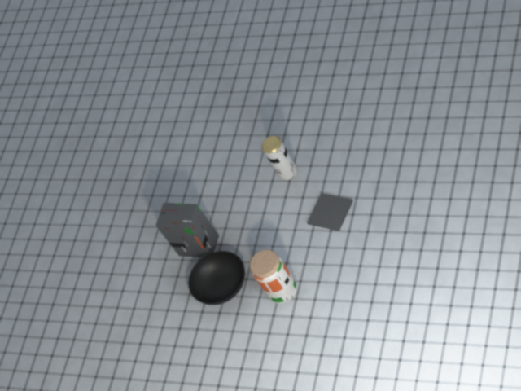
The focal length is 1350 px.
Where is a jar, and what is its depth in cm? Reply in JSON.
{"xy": [273, 276], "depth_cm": 319.7}
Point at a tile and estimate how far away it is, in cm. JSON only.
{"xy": [330, 212], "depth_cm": 338.4}
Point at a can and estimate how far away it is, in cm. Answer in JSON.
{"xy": [279, 157], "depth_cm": 341.2}
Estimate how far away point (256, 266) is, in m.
3.206
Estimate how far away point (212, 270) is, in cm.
340.7
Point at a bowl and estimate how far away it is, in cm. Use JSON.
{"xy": [216, 278], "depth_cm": 339.8}
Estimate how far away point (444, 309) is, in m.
3.131
